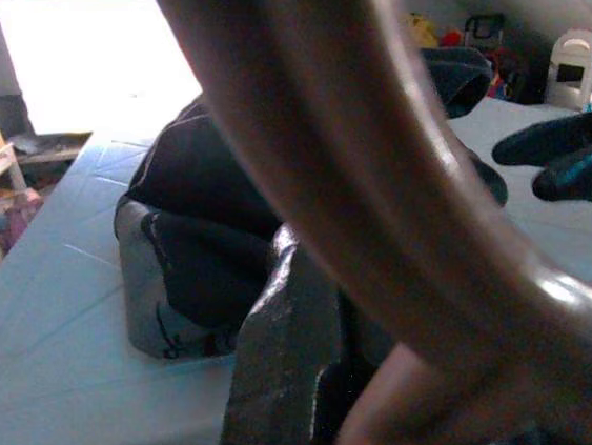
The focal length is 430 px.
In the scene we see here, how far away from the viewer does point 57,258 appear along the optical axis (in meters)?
0.260

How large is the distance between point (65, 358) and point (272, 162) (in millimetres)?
171

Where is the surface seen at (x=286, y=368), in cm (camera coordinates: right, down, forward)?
(-0.1, 2.0, 5.9)

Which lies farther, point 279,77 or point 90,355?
point 90,355

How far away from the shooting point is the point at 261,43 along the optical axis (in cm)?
5.0

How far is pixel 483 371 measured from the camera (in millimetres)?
58

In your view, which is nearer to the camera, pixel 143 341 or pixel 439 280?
pixel 439 280

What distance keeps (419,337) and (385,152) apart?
26 mm

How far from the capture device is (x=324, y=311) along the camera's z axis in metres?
0.062

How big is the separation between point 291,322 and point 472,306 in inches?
0.95

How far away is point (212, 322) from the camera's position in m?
0.181

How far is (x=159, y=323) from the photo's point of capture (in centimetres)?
18.1

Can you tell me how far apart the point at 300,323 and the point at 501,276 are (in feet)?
0.090

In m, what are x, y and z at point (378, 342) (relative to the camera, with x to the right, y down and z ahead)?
(0.012, 0.018, 0.063)

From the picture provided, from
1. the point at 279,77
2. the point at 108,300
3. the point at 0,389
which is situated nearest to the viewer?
the point at 279,77

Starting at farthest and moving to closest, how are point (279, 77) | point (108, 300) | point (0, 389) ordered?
point (108, 300)
point (0, 389)
point (279, 77)

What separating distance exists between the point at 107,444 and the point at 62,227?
19.4 cm

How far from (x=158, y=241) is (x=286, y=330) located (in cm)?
14.1

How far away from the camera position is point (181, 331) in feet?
0.594

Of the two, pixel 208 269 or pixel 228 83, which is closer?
pixel 228 83

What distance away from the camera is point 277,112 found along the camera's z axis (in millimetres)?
53

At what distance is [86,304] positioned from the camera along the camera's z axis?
0.216 meters

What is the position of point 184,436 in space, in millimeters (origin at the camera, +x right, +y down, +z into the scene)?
(-40, 76, 153)
